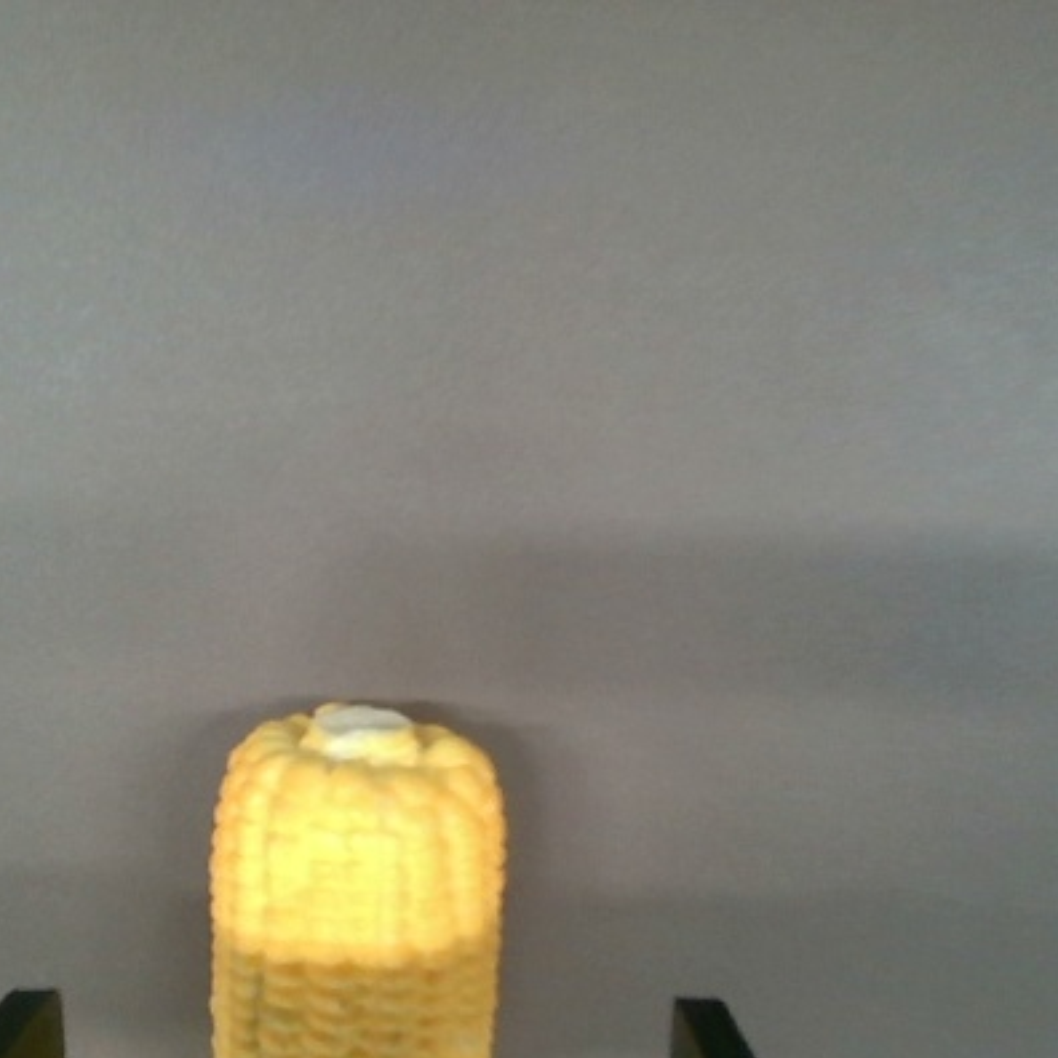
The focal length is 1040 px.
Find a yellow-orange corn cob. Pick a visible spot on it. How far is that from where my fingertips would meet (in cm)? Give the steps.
Where the fingertips would meet: pixel (376, 1022), depth ≈ 16.4 cm
Yellow-orange corn cob: pixel (359, 840), depth ≈ 16.1 cm
Forward = object depth - fingertip depth = 16.1 - 16.4 = -0.3 cm
Right of the fingertips ≈ -0.3 cm
Down from the fingertips ≈ -2.9 cm
Distance = sqrt(forward^2 + right^2 + down^2) = sqrt((-0.3)^2 + (-0.3)^2 + (-2.9)^2) = 2.9 cm
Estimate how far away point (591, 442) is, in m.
0.194
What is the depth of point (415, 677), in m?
0.202
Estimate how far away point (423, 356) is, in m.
0.191
